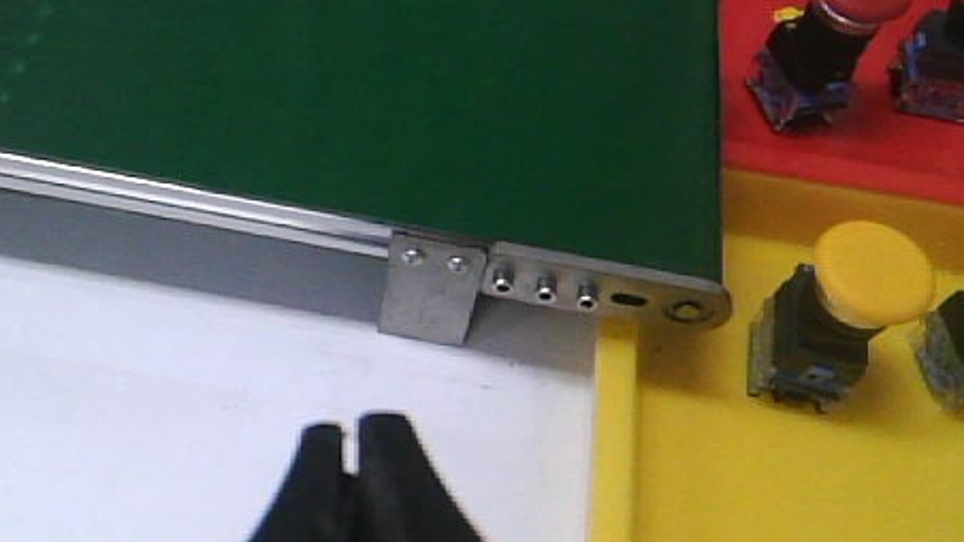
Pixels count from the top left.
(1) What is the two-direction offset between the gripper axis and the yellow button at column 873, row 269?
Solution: Right by 6.4 in, down by 2.5 in.
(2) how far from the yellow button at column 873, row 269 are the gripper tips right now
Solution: 10.8 in.
